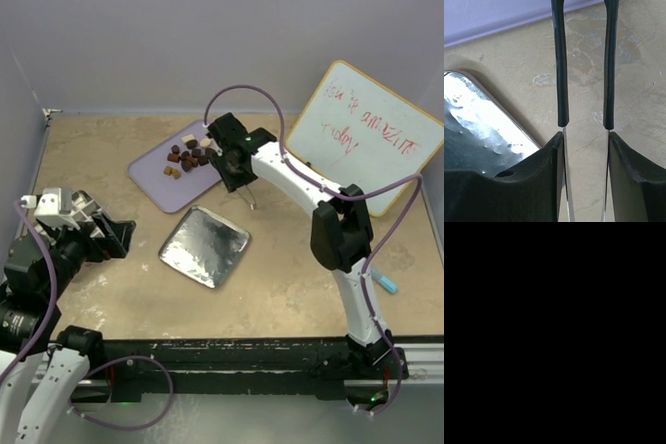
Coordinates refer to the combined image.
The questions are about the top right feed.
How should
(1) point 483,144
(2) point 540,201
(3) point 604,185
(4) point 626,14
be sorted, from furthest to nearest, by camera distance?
(3) point 604,185 → (1) point 483,144 → (4) point 626,14 → (2) point 540,201

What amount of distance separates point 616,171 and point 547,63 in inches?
5.66

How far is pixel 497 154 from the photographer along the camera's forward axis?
0.245m

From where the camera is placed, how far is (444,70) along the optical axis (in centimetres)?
21.0

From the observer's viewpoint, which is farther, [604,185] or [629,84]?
[604,185]

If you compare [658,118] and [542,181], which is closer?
[542,181]

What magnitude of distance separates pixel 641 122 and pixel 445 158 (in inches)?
9.14

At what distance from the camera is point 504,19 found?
18.8 centimetres

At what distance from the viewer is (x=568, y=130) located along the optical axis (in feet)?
0.779

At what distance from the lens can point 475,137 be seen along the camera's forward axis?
0.777 ft

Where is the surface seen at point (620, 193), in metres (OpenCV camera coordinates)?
(0.027, 0.034, 0.080)

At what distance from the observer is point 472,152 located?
24.5cm

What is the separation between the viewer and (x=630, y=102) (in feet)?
0.727

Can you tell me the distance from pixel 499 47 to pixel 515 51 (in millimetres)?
14

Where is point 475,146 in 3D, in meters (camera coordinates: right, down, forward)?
(-0.087, 0.040, 0.241)

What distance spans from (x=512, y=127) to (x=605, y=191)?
158 mm

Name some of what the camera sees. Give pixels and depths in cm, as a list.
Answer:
- shiny square lid (449,125): 23.1 cm

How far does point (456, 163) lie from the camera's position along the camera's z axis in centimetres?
25.1
